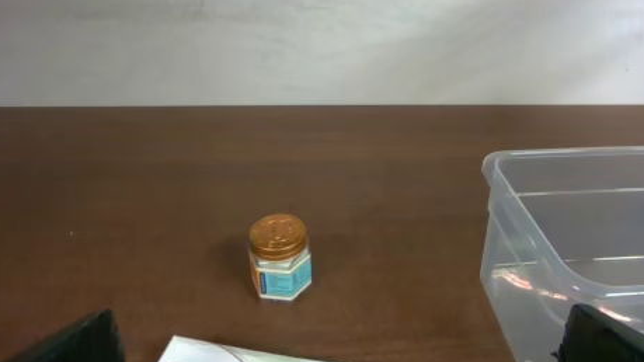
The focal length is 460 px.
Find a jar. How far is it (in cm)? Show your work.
Position in the image: (278, 233)
Edges: (280, 213), (280, 299)
Apparent size = 299 - 213 = 86 px
Actual size ≈ 6.0 cm
Distance = focal length × actual size / apparent size = 460 × 6.0 / 86 = 32.1 cm
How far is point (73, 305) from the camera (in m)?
0.318
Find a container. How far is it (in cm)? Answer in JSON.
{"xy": [643, 232], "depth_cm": 35.2}
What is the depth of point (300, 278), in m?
0.321
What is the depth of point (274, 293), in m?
0.320
